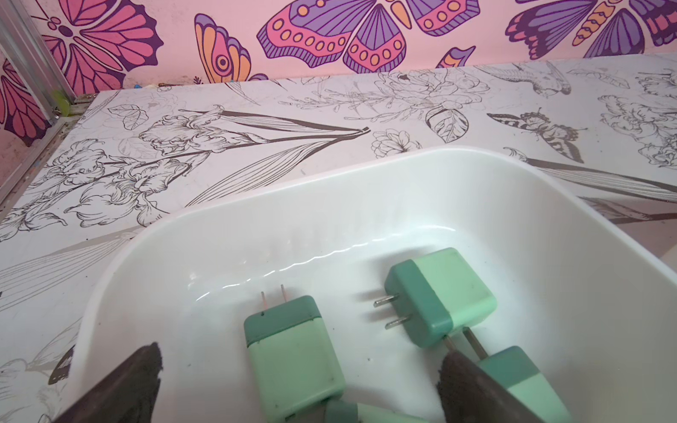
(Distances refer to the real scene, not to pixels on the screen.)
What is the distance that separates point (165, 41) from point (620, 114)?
0.569 m

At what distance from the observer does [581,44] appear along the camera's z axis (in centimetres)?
48.8

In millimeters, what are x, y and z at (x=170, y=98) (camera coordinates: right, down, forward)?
(-221, -139, 346)

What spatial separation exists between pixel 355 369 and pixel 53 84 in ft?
1.686

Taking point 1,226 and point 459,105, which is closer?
point 1,226

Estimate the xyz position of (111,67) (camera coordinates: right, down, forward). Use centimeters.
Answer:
(-32.7, -19.5, 36.8)

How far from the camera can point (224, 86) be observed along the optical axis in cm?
37.1

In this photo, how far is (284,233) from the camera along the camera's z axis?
0.616 ft

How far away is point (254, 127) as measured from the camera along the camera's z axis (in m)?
0.312

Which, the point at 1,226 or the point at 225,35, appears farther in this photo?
the point at 225,35

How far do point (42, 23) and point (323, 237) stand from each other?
0.463 meters

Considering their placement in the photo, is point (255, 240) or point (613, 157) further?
point (613, 157)

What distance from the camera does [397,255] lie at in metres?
0.216

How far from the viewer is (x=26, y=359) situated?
150 mm

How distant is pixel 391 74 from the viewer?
0.412 m

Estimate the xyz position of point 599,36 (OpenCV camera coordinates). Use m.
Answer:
(0.388, -0.249, 0.484)

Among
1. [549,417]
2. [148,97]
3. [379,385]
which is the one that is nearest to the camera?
[549,417]

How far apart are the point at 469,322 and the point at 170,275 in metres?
0.170

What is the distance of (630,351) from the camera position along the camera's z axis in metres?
0.155

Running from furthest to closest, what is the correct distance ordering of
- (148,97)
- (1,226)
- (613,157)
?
(148,97) > (613,157) > (1,226)

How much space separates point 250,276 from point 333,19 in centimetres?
34.7

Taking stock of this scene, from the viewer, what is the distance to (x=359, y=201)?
0.651 ft

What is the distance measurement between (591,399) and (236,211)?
0.693 ft
